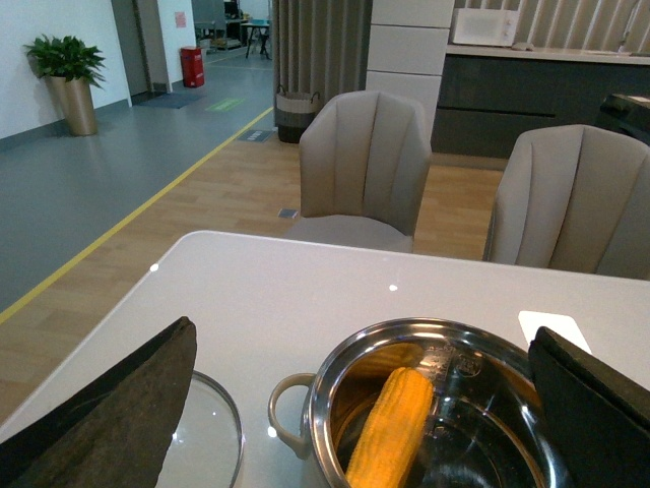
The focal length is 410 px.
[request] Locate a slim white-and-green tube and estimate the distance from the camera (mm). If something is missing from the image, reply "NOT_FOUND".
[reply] NOT_FOUND
